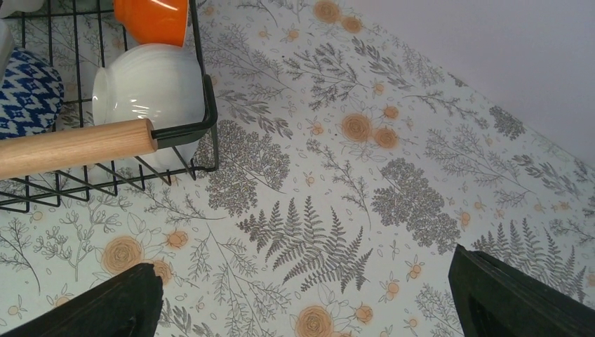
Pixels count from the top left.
Moving the orange bowl at 154,20 away from the photo's centre by pushing: which side is the pusher on, left or right?

right

If this photo were printed across a two-page spread, which page would the orange bowl at 154,20 be on, left or right?

left

